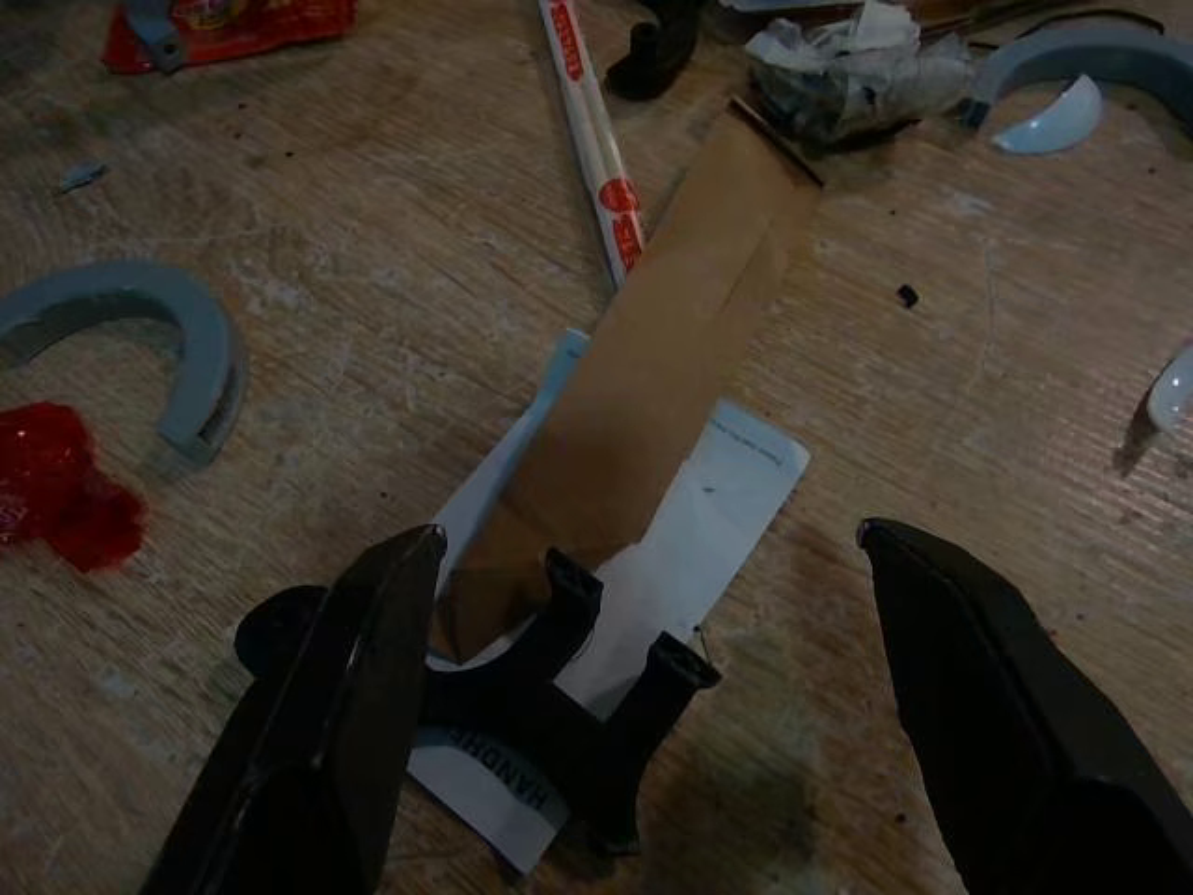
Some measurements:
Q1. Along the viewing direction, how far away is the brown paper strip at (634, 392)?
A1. 13.9 cm

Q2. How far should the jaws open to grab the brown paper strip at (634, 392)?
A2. 2.6 cm

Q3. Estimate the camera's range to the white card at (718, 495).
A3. 13.4 cm

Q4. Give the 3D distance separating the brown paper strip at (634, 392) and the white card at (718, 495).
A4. 2.4 cm

